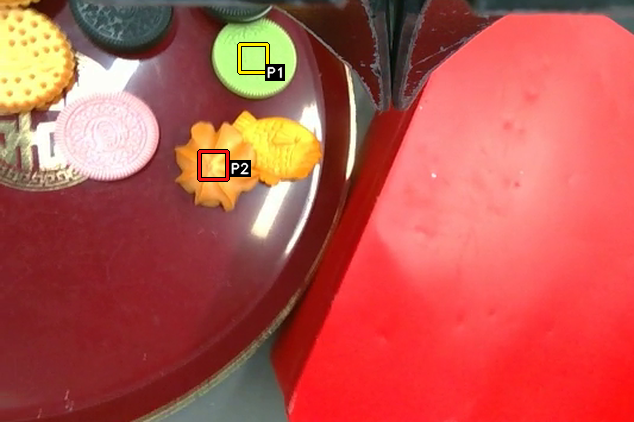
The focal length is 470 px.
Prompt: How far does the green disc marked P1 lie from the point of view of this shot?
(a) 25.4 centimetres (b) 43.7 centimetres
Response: a

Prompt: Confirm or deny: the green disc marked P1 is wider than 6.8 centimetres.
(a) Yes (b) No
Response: b

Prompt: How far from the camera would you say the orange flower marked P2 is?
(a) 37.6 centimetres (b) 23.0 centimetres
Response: b

